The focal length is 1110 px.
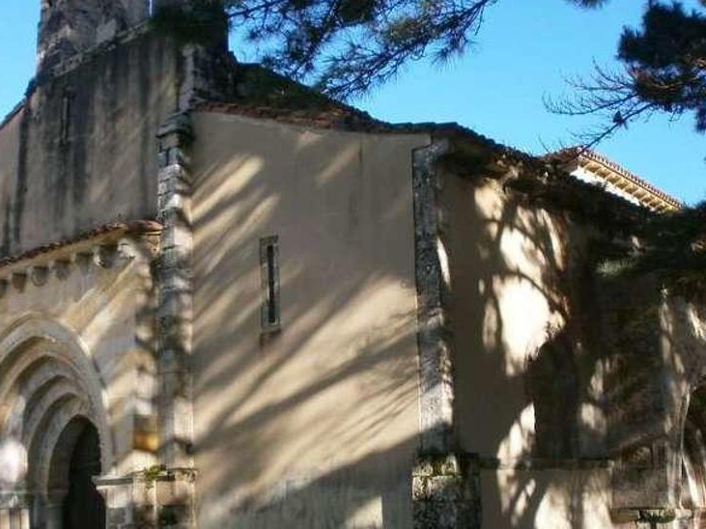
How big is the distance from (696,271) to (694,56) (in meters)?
2.34

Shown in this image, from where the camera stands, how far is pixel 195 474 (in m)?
11.8

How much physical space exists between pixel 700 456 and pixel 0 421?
9.40 meters

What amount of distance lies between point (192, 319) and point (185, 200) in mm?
1366

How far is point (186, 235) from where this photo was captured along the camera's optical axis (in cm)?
1241

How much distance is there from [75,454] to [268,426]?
13.7ft

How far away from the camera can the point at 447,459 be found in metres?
9.76

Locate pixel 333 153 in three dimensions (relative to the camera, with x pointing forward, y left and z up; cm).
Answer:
(1128, 20, 112)

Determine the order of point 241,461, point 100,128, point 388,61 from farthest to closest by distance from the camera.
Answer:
point 100,128 > point 241,461 > point 388,61

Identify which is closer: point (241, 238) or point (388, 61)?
point (388, 61)

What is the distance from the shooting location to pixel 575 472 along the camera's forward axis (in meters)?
12.0

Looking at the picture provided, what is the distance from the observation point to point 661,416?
12484 mm

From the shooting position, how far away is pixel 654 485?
1228cm

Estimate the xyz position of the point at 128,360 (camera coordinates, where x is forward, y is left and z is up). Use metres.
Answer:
(12.18, 2.47, -1.06)

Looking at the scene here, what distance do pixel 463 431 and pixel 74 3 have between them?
28.9 feet

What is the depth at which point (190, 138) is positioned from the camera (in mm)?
12692

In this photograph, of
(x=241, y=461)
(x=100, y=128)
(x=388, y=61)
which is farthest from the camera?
(x=100, y=128)

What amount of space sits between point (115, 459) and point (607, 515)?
5.47 meters

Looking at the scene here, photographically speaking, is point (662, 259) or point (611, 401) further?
point (611, 401)

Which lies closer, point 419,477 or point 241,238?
point 419,477

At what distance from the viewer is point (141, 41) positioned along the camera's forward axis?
13716mm

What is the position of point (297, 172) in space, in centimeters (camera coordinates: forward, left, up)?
(1158, 58, 96)

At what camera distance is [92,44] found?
1526 cm
